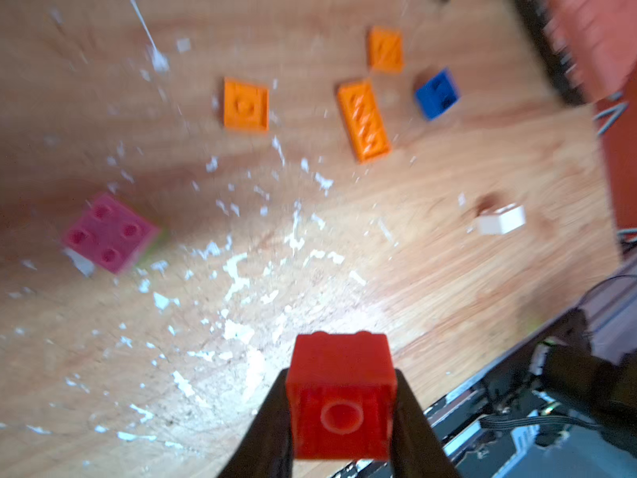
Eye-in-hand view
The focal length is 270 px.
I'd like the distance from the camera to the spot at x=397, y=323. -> Approx. 26.2 centimetres.
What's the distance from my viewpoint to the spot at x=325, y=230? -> Approx. 23.9 centimetres.
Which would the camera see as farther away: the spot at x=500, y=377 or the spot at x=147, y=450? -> The spot at x=500, y=377.
